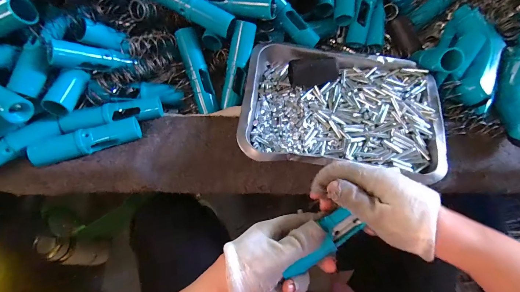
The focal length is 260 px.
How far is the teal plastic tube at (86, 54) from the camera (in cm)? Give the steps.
Endpoints: (47, 52), (137, 62)
Physical size ≈ 11.3 cm
Apparent size = sqrt((137 - 47)^2 + (62 - 52)^2) = 91 px
Distance = focal length * physical size / apparent size = 260 * 11.3 / 91 = 32.3 cm
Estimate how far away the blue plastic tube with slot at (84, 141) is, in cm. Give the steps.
Endpoints: (27, 156), (139, 127)
Physical size ≈ 14.1 cm
Apparent size = sqrt((139 - 27)^2 + (156 - 127)^2) = 116 px
Distance = focal length * physical size / apparent size = 260 * 14.1 / 116 = 31.6 cm
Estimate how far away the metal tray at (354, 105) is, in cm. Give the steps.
Endpoints: (242, 102), (445, 130)
Physical size ≈ 27.3 cm
Apparent size = sqrt((445 - 242)^2 + (130 - 102)^2) = 205 px
Distance = focal length * physical size / apparent size = 260 * 27.3 / 205 = 34.6 cm
